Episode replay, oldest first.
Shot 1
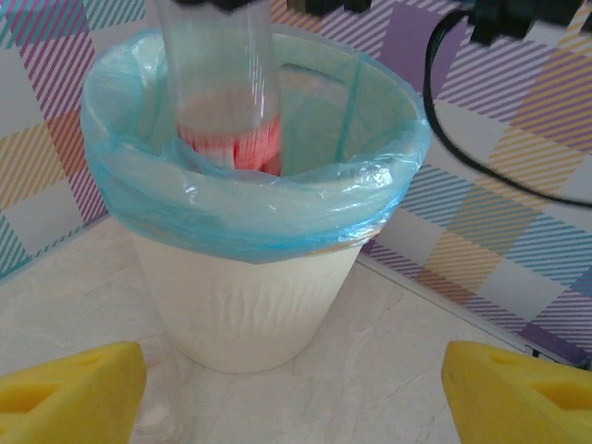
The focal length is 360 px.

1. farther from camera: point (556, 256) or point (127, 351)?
Point (556, 256)
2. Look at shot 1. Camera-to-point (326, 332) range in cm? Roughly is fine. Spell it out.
Forty-eight centimetres
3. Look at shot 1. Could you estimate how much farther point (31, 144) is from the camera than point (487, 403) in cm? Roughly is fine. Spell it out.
Thirty-seven centimetres
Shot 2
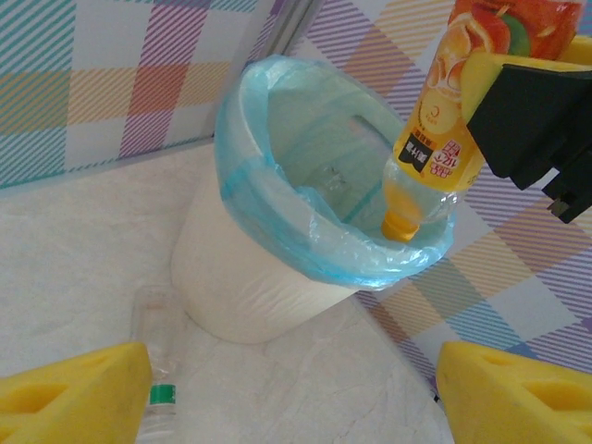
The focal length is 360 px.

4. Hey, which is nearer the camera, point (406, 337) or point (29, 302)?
Point (29, 302)
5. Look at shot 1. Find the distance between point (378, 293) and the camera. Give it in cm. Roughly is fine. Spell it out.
Fifty-three centimetres
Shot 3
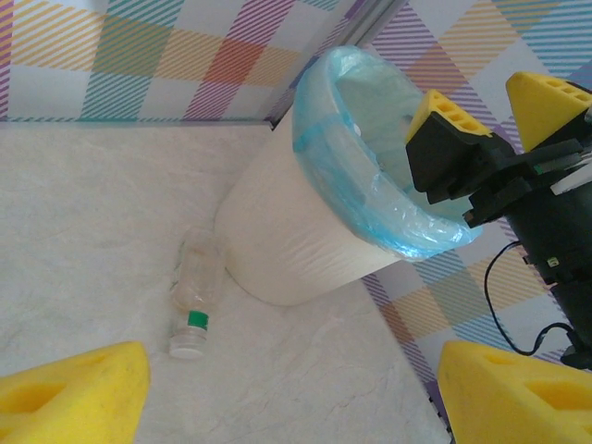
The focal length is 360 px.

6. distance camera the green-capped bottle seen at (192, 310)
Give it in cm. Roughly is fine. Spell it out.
Forty-three centimetres
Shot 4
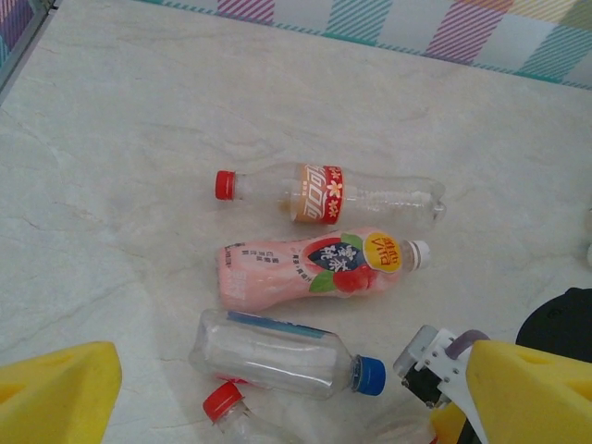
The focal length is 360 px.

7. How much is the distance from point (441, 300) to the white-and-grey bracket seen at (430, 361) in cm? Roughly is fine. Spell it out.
Nineteen centimetres
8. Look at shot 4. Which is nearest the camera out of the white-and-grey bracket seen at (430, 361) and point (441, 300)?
The white-and-grey bracket seen at (430, 361)
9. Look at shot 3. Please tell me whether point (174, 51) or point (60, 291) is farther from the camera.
Point (174, 51)
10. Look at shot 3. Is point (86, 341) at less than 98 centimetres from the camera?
Yes
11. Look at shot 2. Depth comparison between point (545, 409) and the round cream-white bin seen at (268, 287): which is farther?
The round cream-white bin seen at (268, 287)
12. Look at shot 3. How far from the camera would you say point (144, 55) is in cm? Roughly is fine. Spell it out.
Fifty centimetres
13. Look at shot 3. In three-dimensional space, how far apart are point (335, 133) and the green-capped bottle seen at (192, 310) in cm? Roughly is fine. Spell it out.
Twenty-six centimetres
